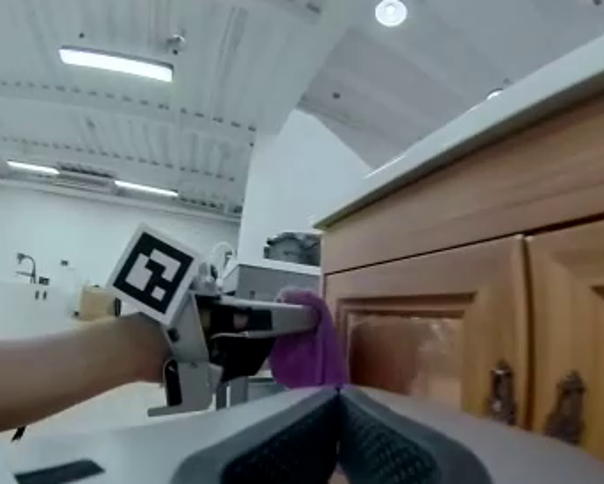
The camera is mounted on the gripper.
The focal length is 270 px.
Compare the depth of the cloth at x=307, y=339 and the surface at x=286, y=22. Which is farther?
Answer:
the surface at x=286, y=22
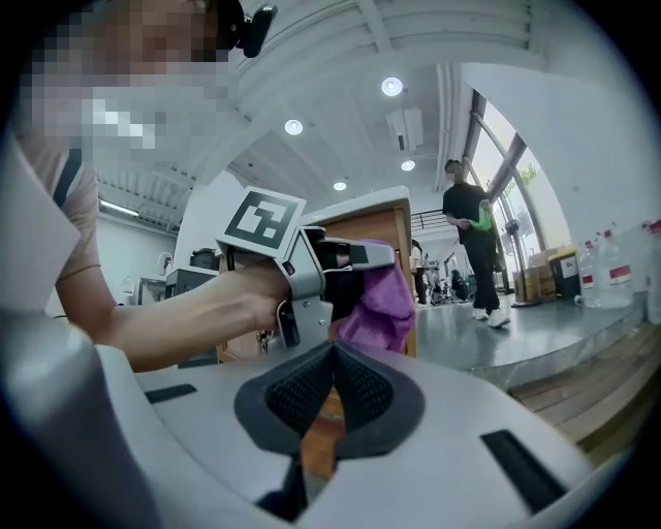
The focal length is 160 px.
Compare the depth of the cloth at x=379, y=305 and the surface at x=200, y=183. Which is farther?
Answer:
the surface at x=200, y=183
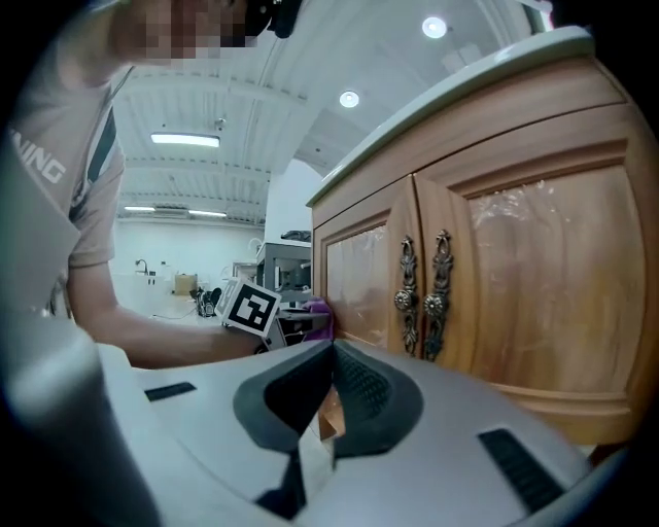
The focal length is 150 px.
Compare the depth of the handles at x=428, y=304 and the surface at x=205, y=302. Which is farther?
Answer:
the surface at x=205, y=302
